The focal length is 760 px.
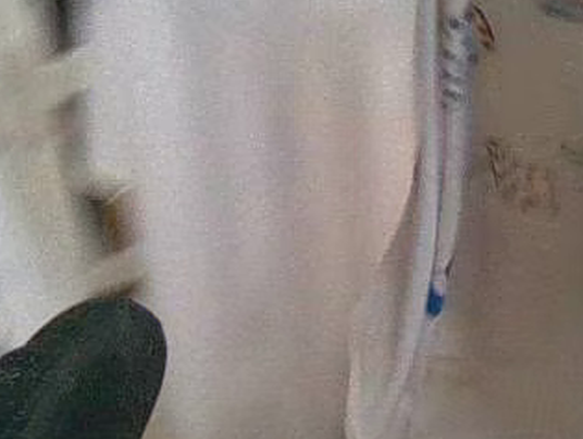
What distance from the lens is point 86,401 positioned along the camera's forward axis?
77 mm

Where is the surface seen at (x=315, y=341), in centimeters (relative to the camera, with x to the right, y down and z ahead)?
(2.6, 13.4, 80.7)

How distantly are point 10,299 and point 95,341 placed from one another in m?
0.401

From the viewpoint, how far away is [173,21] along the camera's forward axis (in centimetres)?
63.5

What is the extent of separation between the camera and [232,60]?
2.100 feet

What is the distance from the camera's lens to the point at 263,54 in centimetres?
62.7

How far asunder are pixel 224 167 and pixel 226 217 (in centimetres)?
5.7

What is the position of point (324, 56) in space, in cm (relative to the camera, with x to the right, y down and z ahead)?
(2.7, -12.8, 61.2)

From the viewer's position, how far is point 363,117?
63.1 centimetres

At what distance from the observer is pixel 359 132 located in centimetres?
63.9

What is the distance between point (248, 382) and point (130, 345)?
0.796 m

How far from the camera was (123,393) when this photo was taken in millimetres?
84

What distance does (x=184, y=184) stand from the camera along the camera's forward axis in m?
0.719

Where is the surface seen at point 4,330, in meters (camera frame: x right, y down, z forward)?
(-0.173, 0.068, 0.458)

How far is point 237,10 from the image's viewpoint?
0.613m
